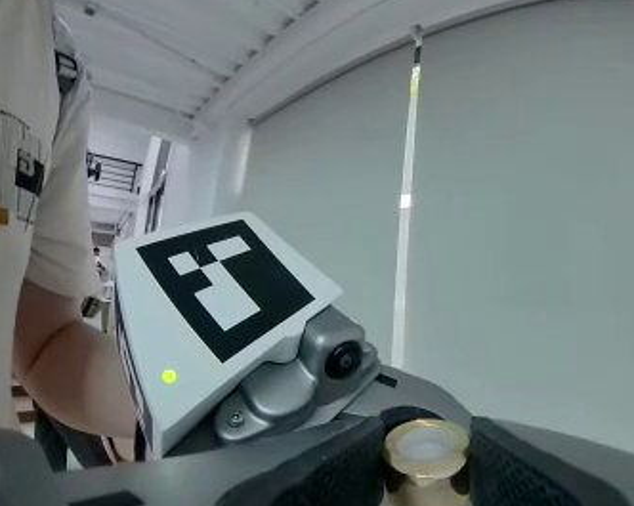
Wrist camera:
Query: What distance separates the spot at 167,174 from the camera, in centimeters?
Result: 454.9
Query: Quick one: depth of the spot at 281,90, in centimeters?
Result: 230.9
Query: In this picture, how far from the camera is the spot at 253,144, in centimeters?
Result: 277.6
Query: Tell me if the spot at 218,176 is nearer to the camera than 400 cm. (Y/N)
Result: Y.
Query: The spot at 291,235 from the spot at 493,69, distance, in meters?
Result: 1.548
